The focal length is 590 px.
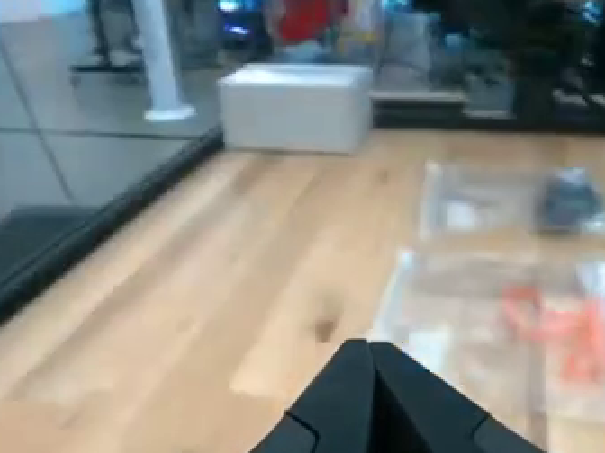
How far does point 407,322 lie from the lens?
1.201 ft

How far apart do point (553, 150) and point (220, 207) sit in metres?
0.34

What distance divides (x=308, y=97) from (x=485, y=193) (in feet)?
0.77

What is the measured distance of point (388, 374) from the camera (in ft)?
0.28

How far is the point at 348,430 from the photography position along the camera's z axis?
6.8cm

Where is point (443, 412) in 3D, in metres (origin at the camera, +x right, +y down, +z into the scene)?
(0.018, 0.024, 0.073)

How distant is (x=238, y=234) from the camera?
477 millimetres

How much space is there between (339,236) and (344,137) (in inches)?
8.88

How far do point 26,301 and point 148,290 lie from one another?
8.7 cm

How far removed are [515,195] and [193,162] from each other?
12.80 inches

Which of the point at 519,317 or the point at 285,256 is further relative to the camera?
the point at 285,256

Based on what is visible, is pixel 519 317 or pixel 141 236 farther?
pixel 141 236

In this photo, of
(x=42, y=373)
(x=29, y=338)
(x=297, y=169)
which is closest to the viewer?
(x=42, y=373)

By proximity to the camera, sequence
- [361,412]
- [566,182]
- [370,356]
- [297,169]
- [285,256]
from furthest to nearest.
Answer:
[297,169] > [566,182] > [285,256] > [370,356] > [361,412]

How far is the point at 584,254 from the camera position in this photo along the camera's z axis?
419mm

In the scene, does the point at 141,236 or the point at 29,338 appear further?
the point at 141,236

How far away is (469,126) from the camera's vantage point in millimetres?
675

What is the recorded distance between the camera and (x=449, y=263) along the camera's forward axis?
422 millimetres

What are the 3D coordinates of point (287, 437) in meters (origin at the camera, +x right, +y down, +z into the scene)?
(-0.002, 0.024, 0.066)

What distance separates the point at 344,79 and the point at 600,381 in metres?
0.43

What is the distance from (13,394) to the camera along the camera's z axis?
32.4 centimetres

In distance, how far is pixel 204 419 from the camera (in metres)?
0.30

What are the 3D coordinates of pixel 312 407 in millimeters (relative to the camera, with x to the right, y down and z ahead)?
(1, 24, 75)
